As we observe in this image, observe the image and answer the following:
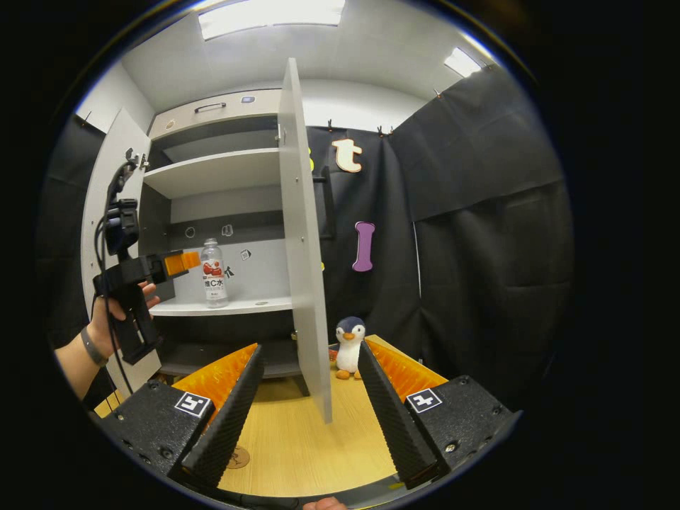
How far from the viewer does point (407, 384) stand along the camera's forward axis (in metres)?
0.087

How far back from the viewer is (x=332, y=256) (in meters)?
1.113

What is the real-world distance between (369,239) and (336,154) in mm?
617

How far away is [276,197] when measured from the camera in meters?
0.826

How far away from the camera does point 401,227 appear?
4.097ft

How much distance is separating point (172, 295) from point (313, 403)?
2.387 feet

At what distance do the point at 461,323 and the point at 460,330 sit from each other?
45 millimetres

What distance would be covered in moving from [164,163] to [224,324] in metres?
0.860

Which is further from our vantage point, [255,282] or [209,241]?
[255,282]

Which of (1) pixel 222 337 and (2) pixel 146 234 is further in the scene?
(1) pixel 222 337

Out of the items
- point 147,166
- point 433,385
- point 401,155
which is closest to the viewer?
point 433,385

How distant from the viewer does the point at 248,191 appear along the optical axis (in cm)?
79.0

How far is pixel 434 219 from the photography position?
1103mm

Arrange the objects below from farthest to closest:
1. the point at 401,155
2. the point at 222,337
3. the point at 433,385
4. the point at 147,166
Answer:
the point at 401,155 → the point at 222,337 → the point at 147,166 → the point at 433,385

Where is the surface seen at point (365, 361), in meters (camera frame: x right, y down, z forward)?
(0.020, 0.080, 0.127)

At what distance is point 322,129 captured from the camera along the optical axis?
1158 millimetres

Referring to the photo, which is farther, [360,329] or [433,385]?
[360,329]

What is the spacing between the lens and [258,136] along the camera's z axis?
0.624 meters

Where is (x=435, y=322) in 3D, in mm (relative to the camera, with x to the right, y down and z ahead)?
(594, 437, 1130)

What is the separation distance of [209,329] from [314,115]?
1.621 m

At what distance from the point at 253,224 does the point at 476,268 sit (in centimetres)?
104.3

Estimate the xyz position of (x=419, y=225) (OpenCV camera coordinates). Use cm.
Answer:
(48.6, -20.6, 121.4)

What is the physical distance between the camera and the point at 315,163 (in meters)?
1.122
